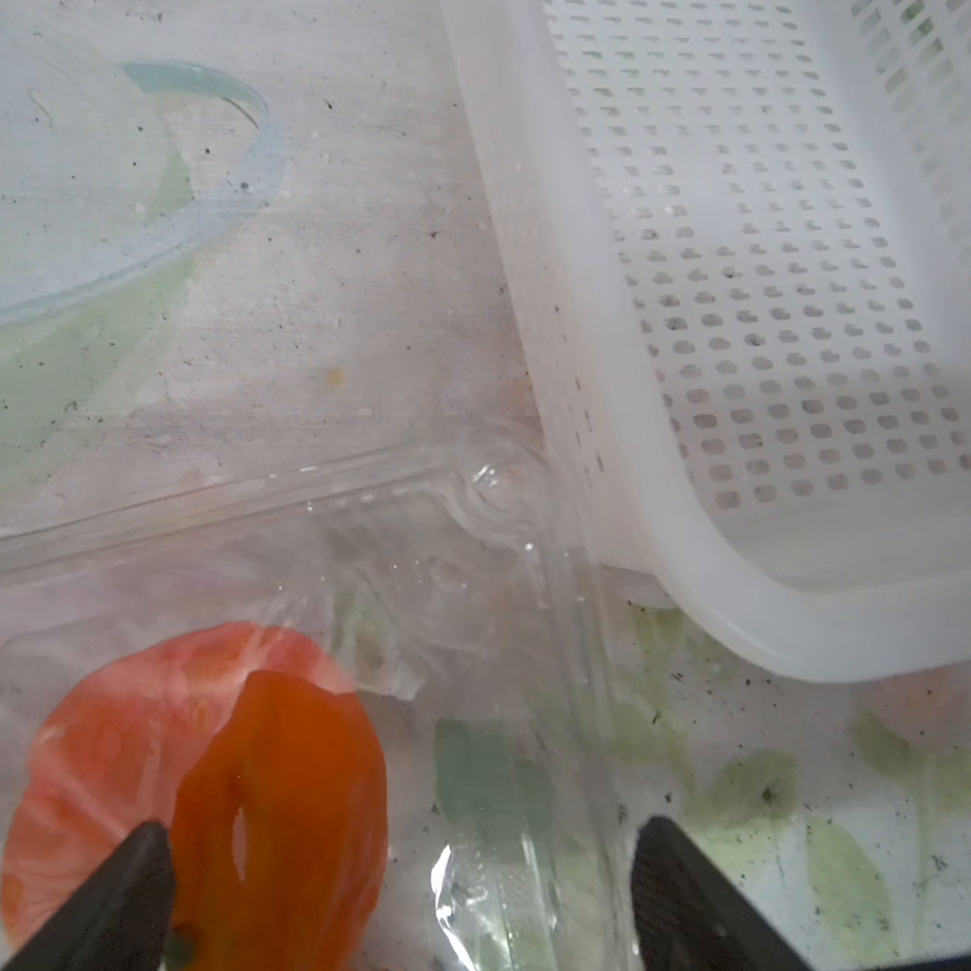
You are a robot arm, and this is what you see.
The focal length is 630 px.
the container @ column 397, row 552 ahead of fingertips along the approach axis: 11.2 cm
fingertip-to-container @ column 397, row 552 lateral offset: Left by 0.5 cm
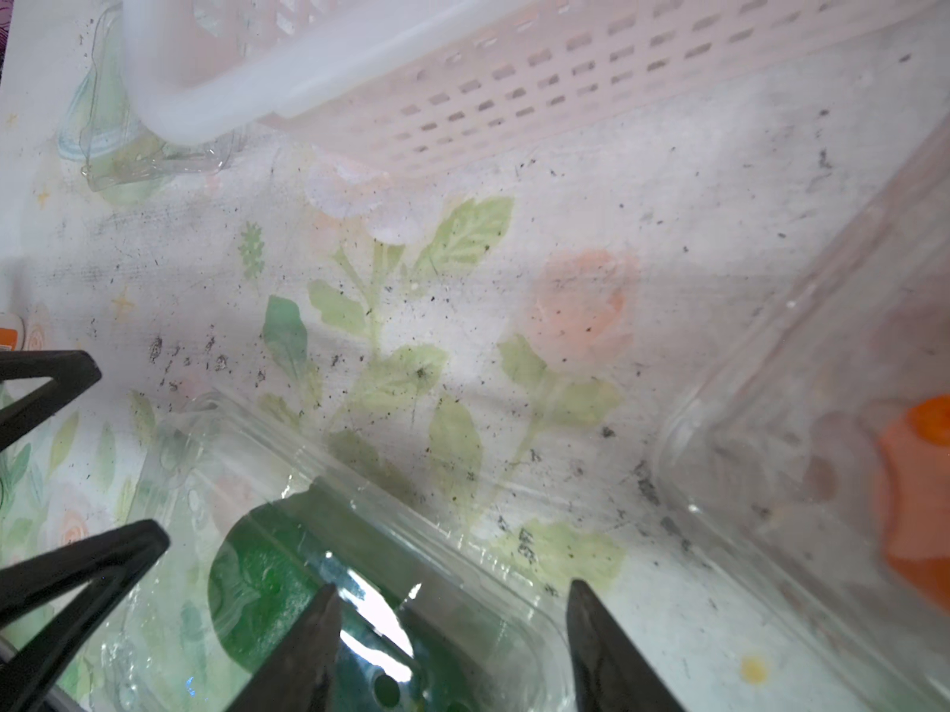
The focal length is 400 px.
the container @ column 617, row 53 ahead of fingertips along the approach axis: 9.0 cm
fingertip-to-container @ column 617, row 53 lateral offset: Right by 5.1 cm
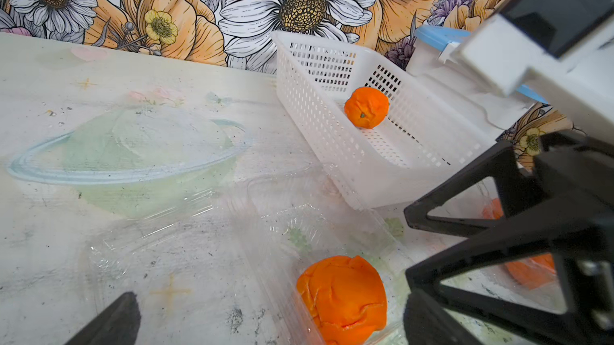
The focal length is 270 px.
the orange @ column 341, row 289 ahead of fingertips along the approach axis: 7.8 cm
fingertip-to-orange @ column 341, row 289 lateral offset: Right by 5.0 cm
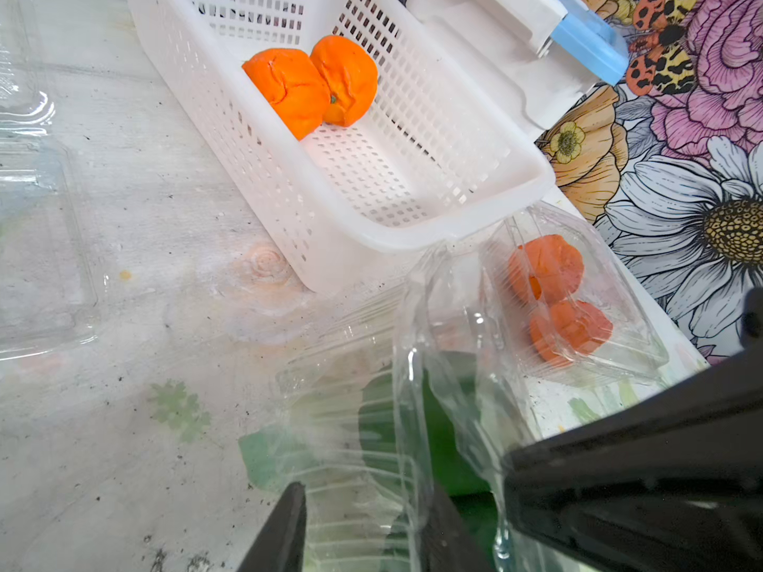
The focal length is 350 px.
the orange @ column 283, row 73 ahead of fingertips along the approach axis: 25.4 cm
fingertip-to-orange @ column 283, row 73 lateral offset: Left by 6.3 cm
